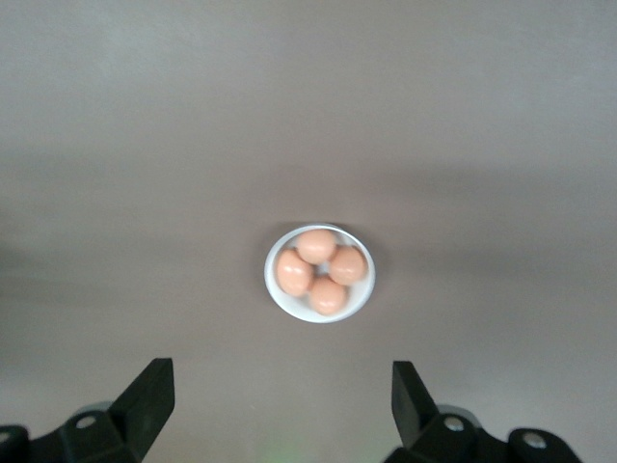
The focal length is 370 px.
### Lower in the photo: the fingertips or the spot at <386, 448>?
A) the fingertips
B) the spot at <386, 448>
B) the spot at <386, 448>

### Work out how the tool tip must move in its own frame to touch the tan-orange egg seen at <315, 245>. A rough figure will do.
Right by 2 cm, up by 2 cm, forward by 23 cm.

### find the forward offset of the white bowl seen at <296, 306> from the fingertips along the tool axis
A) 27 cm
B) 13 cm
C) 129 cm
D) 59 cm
A) 27 cm

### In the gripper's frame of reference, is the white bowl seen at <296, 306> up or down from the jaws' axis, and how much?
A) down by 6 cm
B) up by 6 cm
A) down by 6 cm

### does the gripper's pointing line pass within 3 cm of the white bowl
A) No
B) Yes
A) No

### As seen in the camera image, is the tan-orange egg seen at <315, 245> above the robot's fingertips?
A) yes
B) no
A) yes

